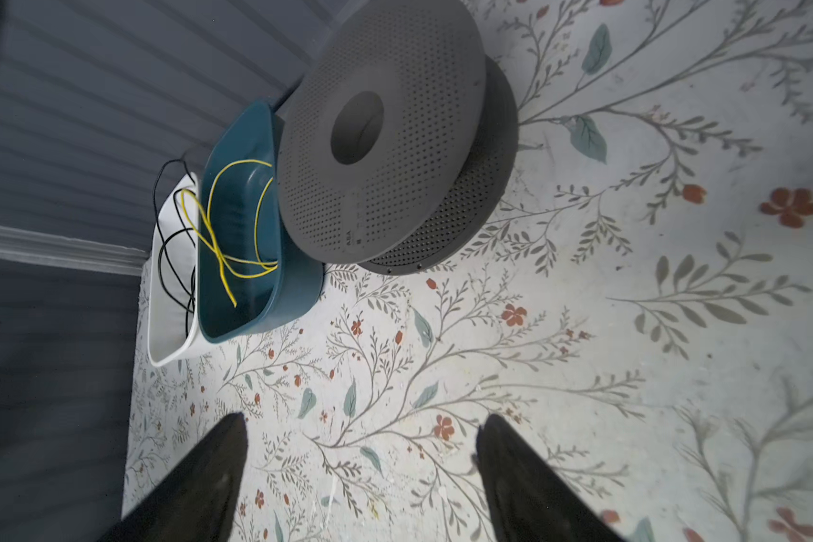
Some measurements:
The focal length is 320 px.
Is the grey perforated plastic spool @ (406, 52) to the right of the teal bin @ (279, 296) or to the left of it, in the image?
Right.

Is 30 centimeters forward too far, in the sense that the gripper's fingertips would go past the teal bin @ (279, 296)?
Yes.

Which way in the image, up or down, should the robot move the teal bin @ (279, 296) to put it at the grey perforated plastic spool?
Up.

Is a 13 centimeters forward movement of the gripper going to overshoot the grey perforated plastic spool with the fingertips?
No.

